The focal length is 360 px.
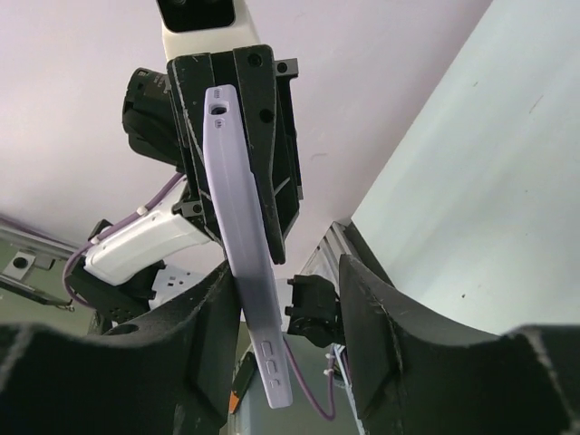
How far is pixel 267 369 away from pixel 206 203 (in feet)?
0.37

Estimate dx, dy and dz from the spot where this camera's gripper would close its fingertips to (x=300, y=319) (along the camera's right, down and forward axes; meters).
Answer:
(0.010, 0.121, 0.340)

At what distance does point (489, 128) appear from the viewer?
19.59 inches

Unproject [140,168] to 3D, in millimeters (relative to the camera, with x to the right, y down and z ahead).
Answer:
(-308, -103, 706)

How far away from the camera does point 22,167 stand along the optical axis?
0.67m

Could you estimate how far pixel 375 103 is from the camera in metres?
0.71

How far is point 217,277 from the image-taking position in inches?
4.38

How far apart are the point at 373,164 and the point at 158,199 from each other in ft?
1.70

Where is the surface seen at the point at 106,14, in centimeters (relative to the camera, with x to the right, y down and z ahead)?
(-31.0, -33.8, 57.8)

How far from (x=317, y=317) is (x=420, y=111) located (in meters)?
0.49

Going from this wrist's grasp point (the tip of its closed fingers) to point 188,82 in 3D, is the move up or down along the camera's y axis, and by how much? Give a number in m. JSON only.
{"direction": "up", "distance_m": 0.091}

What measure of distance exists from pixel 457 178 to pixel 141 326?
20.84 inches

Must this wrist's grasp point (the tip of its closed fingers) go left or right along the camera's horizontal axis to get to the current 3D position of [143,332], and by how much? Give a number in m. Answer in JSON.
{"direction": "left", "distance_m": 0.028}

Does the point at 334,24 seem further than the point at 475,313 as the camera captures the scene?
Yes

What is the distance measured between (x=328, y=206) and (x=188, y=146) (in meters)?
0.61

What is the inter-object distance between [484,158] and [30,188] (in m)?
0.81

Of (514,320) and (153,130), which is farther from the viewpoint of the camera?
(514,320)

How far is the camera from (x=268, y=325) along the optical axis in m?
0.14

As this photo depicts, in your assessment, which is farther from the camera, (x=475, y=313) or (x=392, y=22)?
(x=392, y=22)

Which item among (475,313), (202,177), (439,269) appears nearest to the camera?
(202,177)

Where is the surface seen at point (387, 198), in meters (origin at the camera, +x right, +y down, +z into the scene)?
(0.176, -0.039, 0.670)

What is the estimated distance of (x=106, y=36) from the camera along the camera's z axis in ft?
1.94

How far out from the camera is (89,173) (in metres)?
0.70

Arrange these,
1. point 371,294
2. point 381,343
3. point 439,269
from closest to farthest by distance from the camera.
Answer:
point 381,343
point 371,294
point 439,269

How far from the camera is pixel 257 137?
19.1 centimetres

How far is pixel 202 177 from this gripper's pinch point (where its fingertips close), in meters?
0.09

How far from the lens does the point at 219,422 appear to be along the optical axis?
3.88 inches
